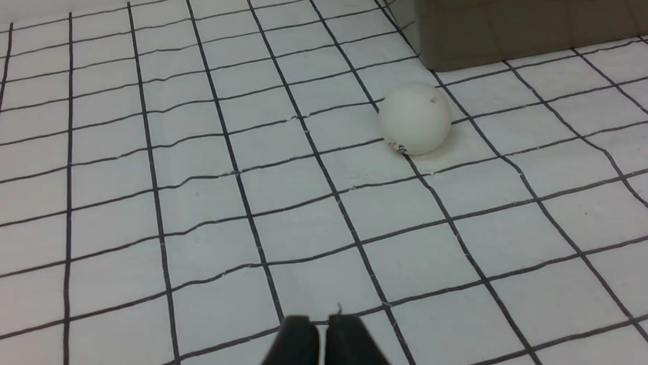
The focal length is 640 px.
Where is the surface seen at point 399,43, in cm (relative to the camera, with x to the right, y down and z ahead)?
(5.5, -10.2, 47.7)

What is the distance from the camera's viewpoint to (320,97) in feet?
1.412

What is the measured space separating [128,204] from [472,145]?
0.202 metres

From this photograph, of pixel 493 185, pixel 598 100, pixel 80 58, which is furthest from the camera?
pixel 80 58

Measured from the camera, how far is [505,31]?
42.0 centimetres

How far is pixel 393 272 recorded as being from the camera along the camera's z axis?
31.1cm

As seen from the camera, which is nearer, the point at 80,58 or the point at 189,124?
the point at 189,124

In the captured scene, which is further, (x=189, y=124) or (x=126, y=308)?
(x=189, y=124)

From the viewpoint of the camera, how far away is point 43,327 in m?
0.298

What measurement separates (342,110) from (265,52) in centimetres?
9.8

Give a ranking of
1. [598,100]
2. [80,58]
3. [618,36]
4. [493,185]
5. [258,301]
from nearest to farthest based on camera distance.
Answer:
[258,301] < [493,185] < [598,100] < [618,36] < [80,58]

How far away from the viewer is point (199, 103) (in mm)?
434

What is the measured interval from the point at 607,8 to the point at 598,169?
12.2cm

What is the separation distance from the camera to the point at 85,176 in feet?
1.253

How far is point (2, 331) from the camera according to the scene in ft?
0.975

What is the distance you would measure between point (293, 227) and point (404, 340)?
0.089m

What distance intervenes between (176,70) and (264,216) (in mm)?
174

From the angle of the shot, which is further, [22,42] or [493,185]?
[22,42]

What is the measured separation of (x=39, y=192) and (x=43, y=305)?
0.090 metres

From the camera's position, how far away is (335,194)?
1.166ft

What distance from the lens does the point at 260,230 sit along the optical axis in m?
0.337

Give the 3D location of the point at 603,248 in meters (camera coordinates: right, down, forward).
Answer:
(0.136, 0.032, 0.317)

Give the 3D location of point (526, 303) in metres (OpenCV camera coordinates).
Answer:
(0.092, 0.055, 0.294)
